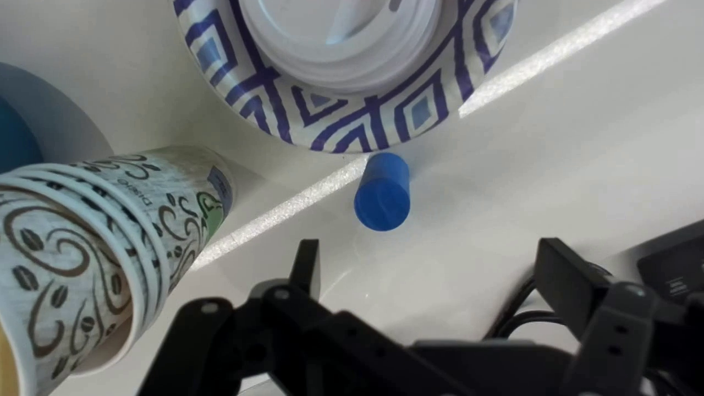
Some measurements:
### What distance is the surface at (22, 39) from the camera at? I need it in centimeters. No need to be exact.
It's roughly 27 cm from the lens.

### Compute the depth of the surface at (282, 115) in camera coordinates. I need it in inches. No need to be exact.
Depth: 8 in.

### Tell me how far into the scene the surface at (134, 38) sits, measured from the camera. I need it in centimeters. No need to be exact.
About 26 cm.

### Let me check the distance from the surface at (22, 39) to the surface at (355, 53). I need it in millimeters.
Around 237 mm.

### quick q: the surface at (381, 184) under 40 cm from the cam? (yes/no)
yes

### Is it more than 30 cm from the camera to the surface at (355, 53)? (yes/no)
no

